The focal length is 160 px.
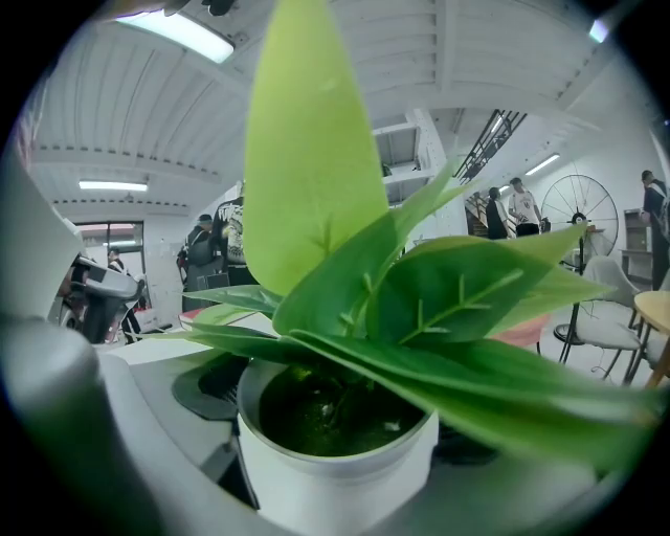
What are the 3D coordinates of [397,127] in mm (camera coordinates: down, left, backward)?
(-1091, -448, -930)

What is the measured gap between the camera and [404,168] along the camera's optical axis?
1500 mm

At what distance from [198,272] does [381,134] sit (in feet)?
5.454

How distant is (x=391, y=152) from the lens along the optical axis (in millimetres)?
1258

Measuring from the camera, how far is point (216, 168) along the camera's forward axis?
2.178 m

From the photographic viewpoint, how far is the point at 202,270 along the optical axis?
0.823 m

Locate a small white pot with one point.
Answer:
(336,461)

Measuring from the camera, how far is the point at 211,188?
2.607 metres

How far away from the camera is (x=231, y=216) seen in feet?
3.294

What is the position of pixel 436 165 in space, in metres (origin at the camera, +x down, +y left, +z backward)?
(-0.710, -0.668, -0.873)

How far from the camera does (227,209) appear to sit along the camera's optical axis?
1005mm

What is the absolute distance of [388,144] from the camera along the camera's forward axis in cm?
114.4
